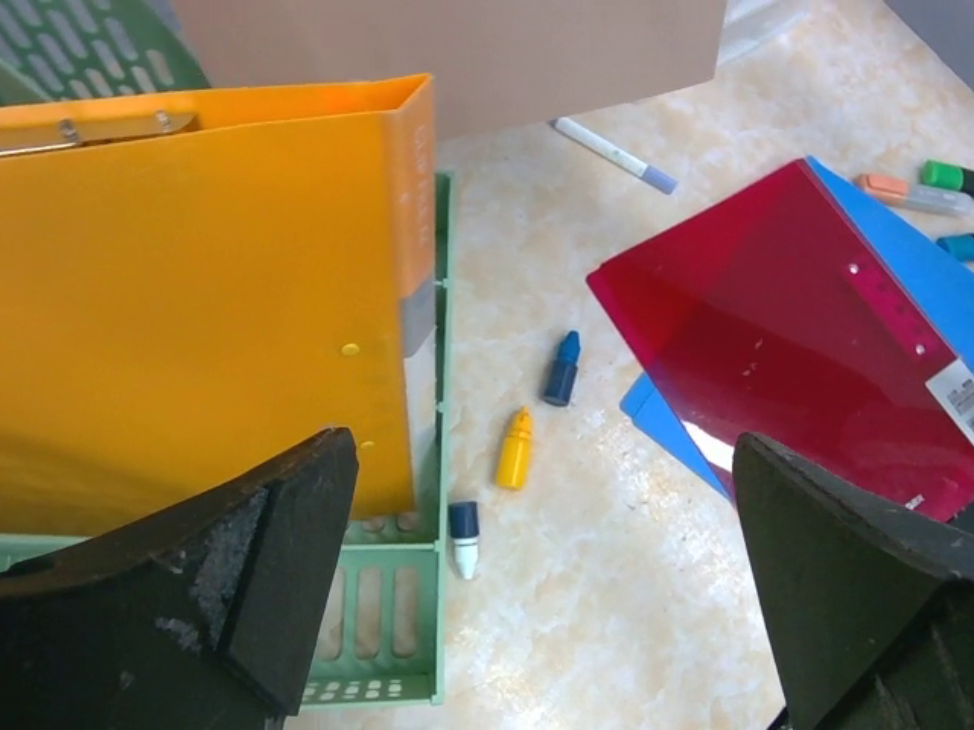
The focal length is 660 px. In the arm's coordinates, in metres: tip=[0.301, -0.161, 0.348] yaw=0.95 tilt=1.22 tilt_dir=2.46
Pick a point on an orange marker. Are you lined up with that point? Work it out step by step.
Orange marker: pixel (516, 447)
Spot straight below the gripper: (463, 549)
Error right in the picture: about 0.035 m
Error up in the picture: about 0.071 m
Picture right, in the arm's axes = (cos(yaw), sin(yaw)) = (cos(0.95), sin(0.95)) = (0.582, 0.813)
Picture up, in the arm's axes = (-sin(yaw), cos(yaw)) = (-0.813, 0.582)
Move = error right * picture right + error up * picture up = 0.035 * (0.582, 0.813) + 0.071 * (-0.813, 0.582) = (-0.037, 0.070) m
Goal = tip + move = (0.301, -0.161) + (-0.037, 0.070) = (0.264, -0.091) m
Distance to move = sqrt((-0.037)^2 + 0.070^2) = 0.079 m
Lined up (within 0.02 m)? 0.079 >= 0.02, so no
